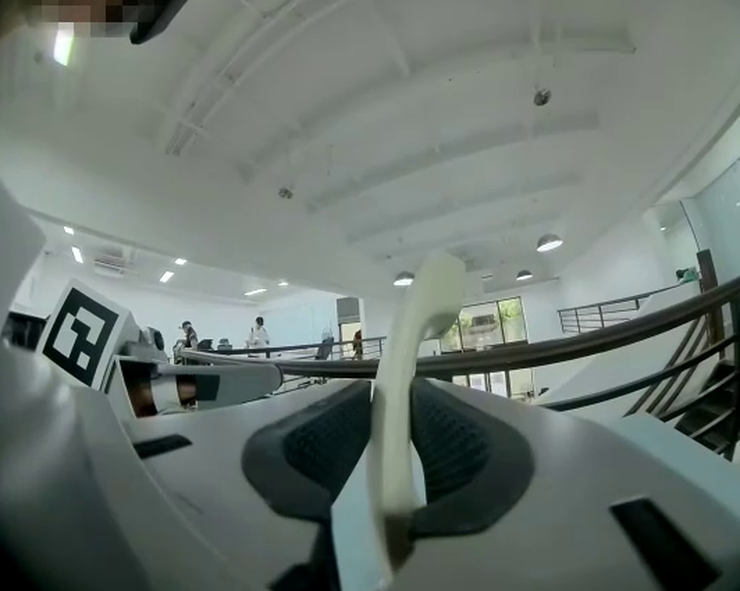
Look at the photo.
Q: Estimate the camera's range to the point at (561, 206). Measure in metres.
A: 3.549 metres.
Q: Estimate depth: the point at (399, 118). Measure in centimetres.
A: 226.0 centimetres.
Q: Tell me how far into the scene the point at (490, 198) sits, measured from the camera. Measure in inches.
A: 146.3 inches.
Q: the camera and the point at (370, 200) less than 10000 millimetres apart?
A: Yes.
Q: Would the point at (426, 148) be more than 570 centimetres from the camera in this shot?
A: No.
